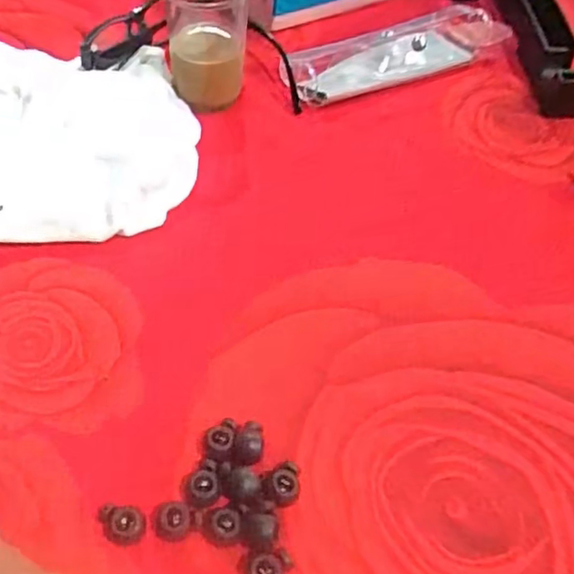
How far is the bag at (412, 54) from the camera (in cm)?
43.3
